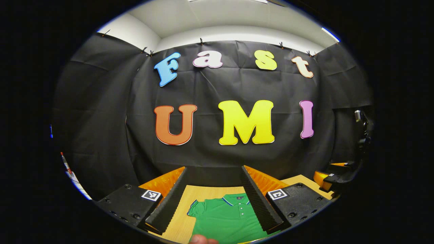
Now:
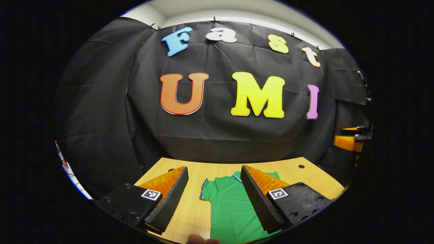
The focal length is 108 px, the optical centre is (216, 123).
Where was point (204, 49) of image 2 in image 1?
[192, 78]
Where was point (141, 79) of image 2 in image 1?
[138, 110]
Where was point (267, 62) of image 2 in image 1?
[253, 84]
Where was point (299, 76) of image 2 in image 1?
[289, 93]
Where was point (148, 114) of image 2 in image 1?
[146, 143]
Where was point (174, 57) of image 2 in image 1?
[165, 87]
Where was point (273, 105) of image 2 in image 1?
[262, 132]
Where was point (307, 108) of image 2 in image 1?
[300, 127]
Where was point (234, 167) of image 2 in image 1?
[225, 191]
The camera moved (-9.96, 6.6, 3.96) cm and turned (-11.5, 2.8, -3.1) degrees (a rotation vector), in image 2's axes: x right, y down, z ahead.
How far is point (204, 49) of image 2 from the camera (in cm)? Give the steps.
Same point in image 1: (192, 78)
Lens distortion: too large to triangulate
Depth ≈ 55.6 cm
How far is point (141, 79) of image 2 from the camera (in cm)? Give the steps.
Same point in image 1: (138, 110)
Lens distortion: too large to triangulate
Depth ≈ 54.7 cm
